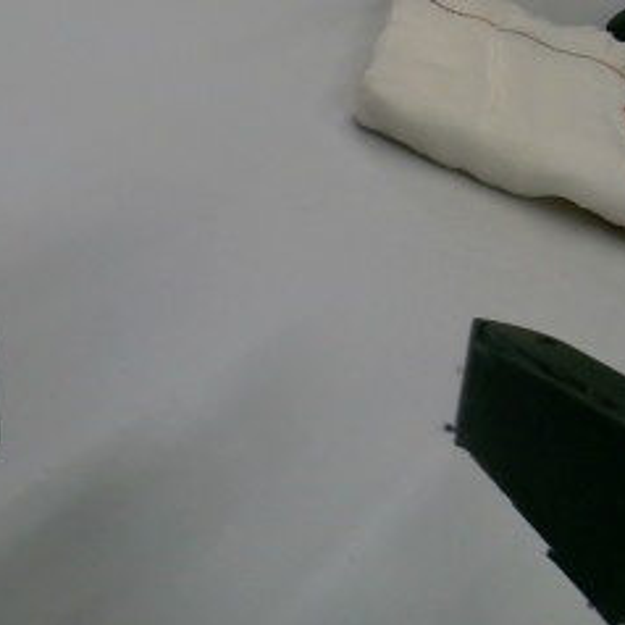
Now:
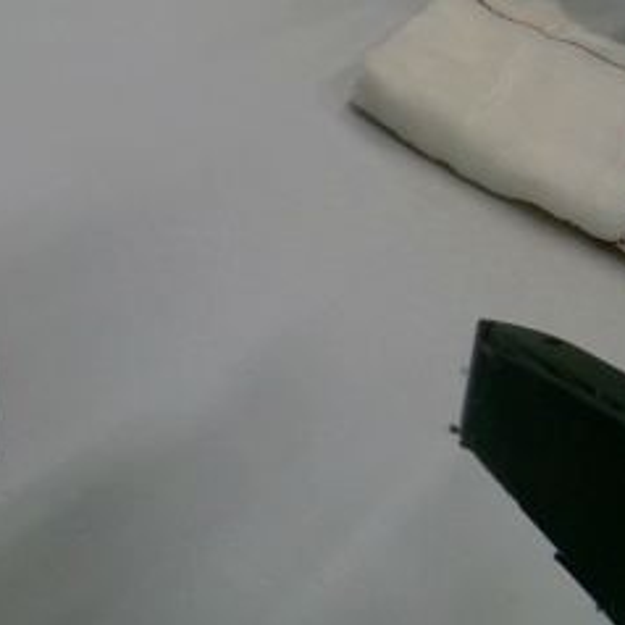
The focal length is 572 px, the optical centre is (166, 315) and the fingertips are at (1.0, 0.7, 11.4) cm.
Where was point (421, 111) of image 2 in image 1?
[438, 127]
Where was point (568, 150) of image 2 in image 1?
[582, 143]
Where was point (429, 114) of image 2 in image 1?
[446, 128]
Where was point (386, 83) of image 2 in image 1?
[395, 103]
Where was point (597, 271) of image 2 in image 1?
[612, 257]
